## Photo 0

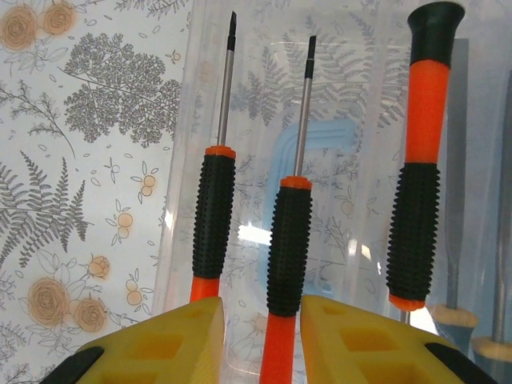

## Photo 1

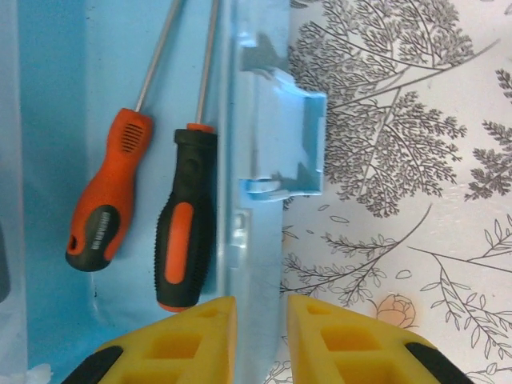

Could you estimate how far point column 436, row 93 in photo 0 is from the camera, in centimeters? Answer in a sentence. The depth at point column 436, row 93 in photo 0 is 9.5 centimeters.
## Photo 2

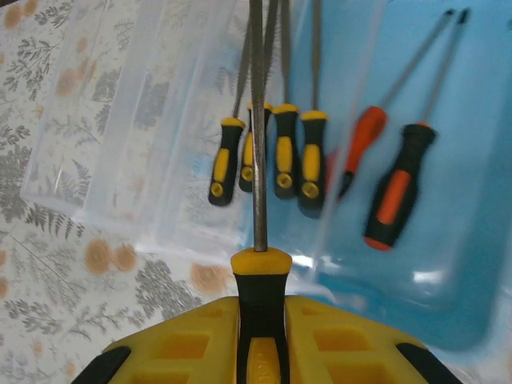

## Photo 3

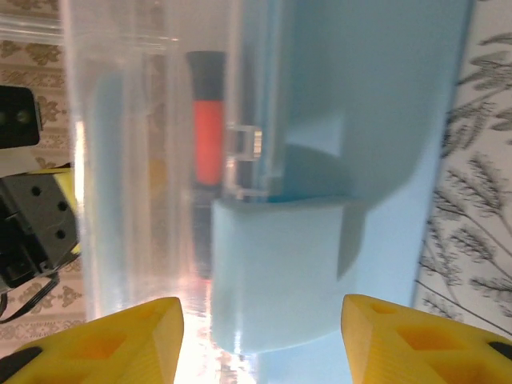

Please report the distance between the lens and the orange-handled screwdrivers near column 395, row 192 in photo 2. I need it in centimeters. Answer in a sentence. Along the camera's viewing axis, the orange-handled screwdrivers near column 395, row 192 in photo 2 is 22.1 centimeters out.
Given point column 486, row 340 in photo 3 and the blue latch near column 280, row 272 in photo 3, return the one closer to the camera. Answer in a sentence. Comparing how far point column 486, row 340 in photo 3 and the blue latch near column 280, row 272 in photo 3 are from the camera, the nearer is point column 486, row 340 in photo 3.
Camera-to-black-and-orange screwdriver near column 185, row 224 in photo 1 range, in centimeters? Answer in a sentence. Seen from the camera, the black-and-orange screwdriver near column 185, row 224 in photo 1 lies at a depth of 15.4 centimeters.
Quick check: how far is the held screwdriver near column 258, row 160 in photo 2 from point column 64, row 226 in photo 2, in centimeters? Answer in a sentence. The segment joining the held screwdriver near column 258, row 160 in photo 2 and point column 64, row 226 in photo 2 has a length of 38.4 centimeters.
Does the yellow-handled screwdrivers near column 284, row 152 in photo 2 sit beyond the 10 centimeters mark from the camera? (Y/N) Y
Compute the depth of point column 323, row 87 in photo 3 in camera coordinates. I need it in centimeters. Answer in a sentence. Looking through the camera, point column 323, row 87 in photo 3 is about 11.1 centimeters away.
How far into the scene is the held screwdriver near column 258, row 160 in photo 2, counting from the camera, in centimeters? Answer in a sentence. Measured from the camera, the held screwdriver near column 258, row 160 in photo 2 is 8.4 centimeters away.
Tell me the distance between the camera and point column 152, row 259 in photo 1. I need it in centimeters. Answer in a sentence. From the lens, point column 152, row 259 in photo 1 is about 19.3 centimeters away.
